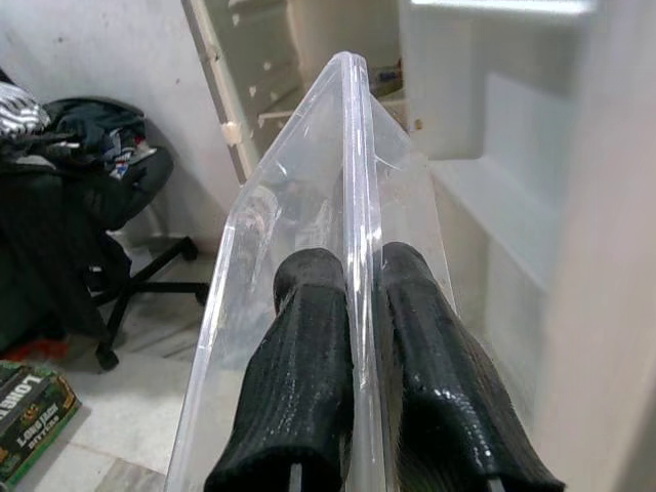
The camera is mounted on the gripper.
Estimate how far the surface at (607,334) lies from the surface at (637,417) in the physical scene. (in inches) Just the number.
3.3
Judge whether the surface at (607,334) lies more than 6in away from the camera.
Yes.
Which is farther away in this picture, the surface at (309,17) or the surface at (341,351)?
surface at (309,17)
What's the camera's distance to the surface at (54,447), in inches? Just the number.
39.9
Compute the depth of the surface at (621,244) in camera coordinates. (in inches) Just the number.
9.6
Given 16in, is the surface at (637,417) nearer the camera than that?
Yes.
